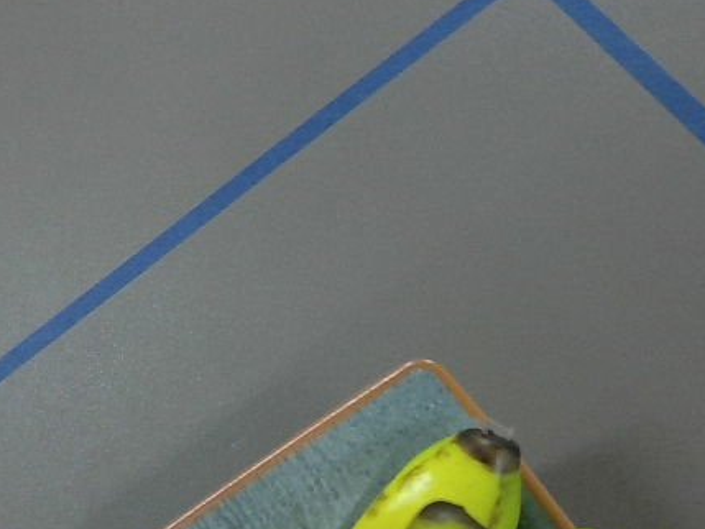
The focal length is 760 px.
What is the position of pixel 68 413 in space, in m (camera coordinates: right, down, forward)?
(-0.123, 0.064, 0.328)

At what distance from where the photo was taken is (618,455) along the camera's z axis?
9.99 inches

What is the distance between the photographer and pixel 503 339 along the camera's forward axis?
0.280m

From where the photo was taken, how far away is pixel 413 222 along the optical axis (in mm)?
307

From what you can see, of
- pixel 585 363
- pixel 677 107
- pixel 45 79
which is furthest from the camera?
pixel 45 79

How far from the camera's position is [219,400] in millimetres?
308

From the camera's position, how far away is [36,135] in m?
0.388

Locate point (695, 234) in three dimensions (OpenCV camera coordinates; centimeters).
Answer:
(12.2, -1.1, 27.1)

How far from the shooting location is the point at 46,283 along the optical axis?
0.355 m

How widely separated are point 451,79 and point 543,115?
4.3 centimetres

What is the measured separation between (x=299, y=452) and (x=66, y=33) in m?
0.284

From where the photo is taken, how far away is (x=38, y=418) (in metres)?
0.331

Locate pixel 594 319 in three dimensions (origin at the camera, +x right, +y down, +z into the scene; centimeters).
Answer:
(8.7, 2.0, 27.2)

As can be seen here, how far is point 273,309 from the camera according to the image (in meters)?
0.314

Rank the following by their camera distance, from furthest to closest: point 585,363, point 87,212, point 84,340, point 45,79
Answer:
point 45,79, point 87,212, point 84,340, point 585,363

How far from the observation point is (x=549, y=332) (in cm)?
27.5

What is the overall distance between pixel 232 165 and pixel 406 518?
0.206m

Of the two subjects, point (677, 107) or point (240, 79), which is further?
point (240, 79)

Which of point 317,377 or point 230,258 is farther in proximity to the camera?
point 230,258

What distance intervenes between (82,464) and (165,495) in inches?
1.67

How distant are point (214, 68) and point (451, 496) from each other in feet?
0.830

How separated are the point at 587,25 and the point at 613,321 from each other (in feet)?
0.408
